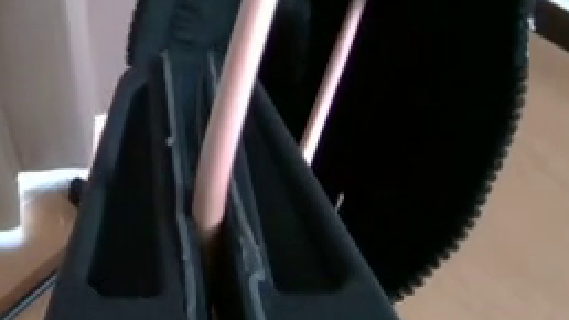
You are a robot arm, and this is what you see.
### Which is nearer to the camera, would you say: the surface at <84, 135> or the surface at <71, 51>?
A. the surface at <84, 135> B. the surface at <71, 51>
B

### What is the distance between the camera and the surface at <16, 303>?
A. 113 cm B. 79 cm C. 54 cm D. 163 cm
A

### Report the depth value at the surface at <462, 299>.
A. 54 cm B. 133 cm C. 85 cm
B

### How far off is the surface at <556, 265> from whoever took this picture?
A. 619 cm B. 1303 cm C. 140 cm D. 294 cm
C

### For the log: distance between the surface at <462, 299> and the surface at <16, 303>?
A. 76 cm B. 44 cm C. 26 cm D. 15 cm
A

